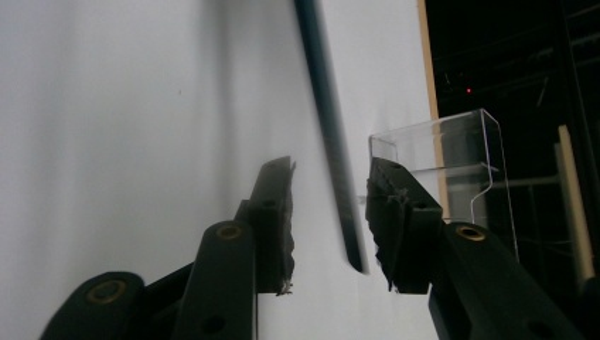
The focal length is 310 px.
[request] checking depth order, the spot at pixel <503, 258> or the spot at pixel <33, 51> nearer the camera?
[reply] the spot at pixel <503, 258>
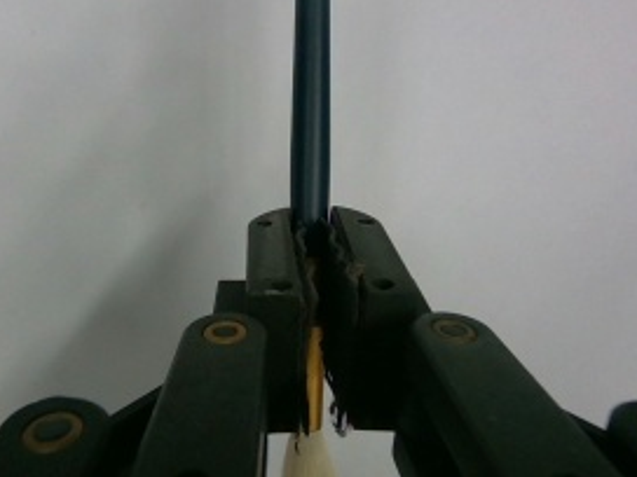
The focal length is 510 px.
[request] checking depth order, the spot at pixel <624, 316> or the brush at <310, 85> nearer the camera?
[reply] the brush at <310, 85>
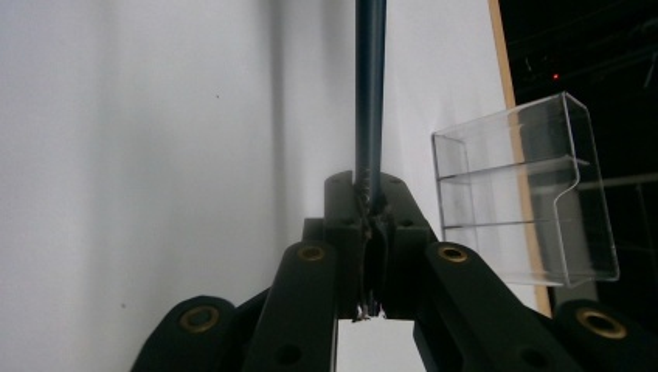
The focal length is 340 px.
[request] checking depth order, the blue handle at <370, 93> or the organizer at <520, 192> nearer the camera?
[reply] the blue handle
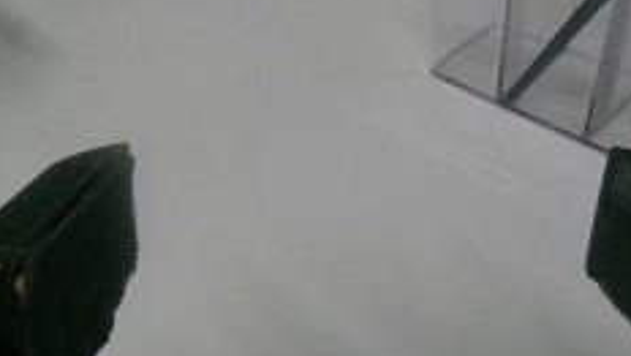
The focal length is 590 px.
[request] checking depth order, the spot at pixel <504, 167> or the spot at pixel <303, 39> nearer the camera?
[reply] the spot at pixel <504, 167>
